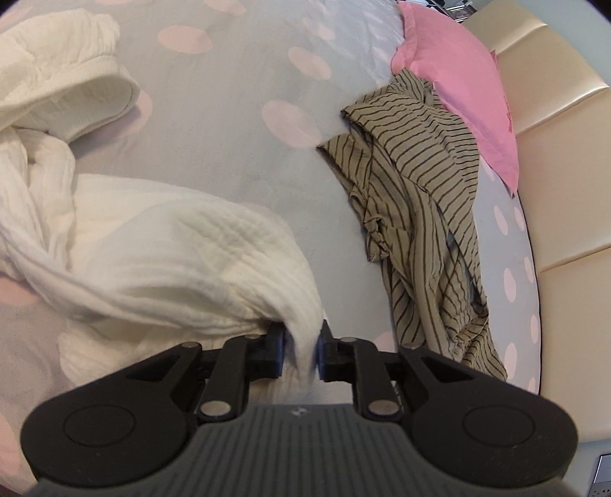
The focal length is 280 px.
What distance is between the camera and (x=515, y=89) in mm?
661

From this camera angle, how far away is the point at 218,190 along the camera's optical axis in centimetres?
21.1

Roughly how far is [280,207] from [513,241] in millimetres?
577

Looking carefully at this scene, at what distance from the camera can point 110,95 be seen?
0.150 metres

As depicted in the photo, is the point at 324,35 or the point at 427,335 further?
the point at 324,35

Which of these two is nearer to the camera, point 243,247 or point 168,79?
point 243,247

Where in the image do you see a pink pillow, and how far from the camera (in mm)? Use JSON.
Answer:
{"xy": [462, 72], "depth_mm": 495}

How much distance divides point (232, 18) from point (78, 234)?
1.211 ft

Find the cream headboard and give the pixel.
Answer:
(553, 125)

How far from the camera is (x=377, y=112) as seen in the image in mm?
318

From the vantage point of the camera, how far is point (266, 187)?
233 millimetres

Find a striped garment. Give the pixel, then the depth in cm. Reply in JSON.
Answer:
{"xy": [420, 213], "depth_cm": 25.7}

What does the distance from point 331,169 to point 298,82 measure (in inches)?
5.14

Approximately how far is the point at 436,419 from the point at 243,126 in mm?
261

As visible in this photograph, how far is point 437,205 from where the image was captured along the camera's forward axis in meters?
0.263

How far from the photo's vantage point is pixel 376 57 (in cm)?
44.4

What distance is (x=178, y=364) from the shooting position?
72 mm

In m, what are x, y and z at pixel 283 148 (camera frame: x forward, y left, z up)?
(0.256, 0.017, 0.102)

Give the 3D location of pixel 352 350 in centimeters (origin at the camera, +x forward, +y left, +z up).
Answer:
(9.0, -1.7, -3.2)
